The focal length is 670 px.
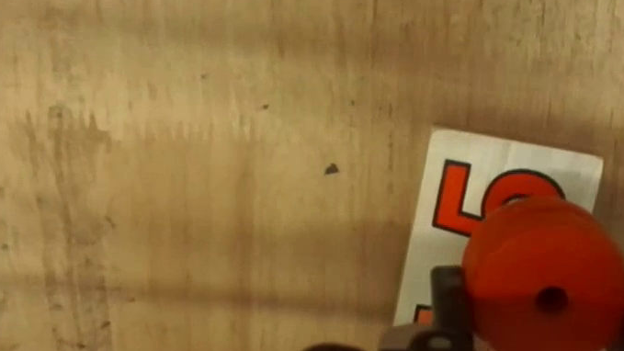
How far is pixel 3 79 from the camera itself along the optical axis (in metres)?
0.22

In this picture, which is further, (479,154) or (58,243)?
(58,243)

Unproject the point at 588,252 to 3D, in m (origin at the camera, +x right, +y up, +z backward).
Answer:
(0.059, -0.016, -0.137)

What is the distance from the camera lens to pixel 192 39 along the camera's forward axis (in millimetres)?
212

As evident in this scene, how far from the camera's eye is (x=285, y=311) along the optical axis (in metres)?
0.23

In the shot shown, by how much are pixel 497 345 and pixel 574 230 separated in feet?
0.10

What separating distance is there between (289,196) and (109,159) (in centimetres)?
5.6

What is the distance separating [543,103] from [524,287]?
82 mm

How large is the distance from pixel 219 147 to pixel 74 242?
57 millimetres

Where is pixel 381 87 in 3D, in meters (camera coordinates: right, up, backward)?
(0.022, 0.027, -0.208)

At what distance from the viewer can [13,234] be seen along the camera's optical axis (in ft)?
0.76

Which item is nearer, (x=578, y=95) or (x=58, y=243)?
(x=578, y=95)

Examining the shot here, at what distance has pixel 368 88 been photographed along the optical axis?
209mm

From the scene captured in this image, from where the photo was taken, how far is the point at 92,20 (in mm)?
214

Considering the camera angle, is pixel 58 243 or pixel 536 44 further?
pixel 58 243

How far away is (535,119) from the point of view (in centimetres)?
20.4

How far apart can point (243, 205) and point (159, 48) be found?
53 millimetres

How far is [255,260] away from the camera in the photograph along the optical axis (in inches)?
8.82

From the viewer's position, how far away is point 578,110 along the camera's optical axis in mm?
202

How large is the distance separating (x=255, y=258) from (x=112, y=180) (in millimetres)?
50

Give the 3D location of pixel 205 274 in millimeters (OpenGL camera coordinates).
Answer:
(-34, -33, -227)
